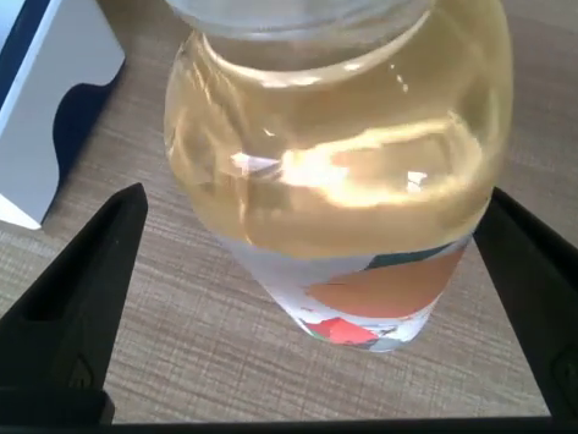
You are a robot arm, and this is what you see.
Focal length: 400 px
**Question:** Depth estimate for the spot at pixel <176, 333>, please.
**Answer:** approximately 18.0cm

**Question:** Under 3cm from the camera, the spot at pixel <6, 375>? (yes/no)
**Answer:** no

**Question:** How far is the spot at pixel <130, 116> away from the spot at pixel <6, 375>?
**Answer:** approximately 17.9cm

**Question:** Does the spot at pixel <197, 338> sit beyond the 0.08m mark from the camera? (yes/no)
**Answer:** yes

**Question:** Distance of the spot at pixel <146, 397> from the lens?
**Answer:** approximately 17.0cm

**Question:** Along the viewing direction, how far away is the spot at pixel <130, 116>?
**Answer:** approximately 21.6cm

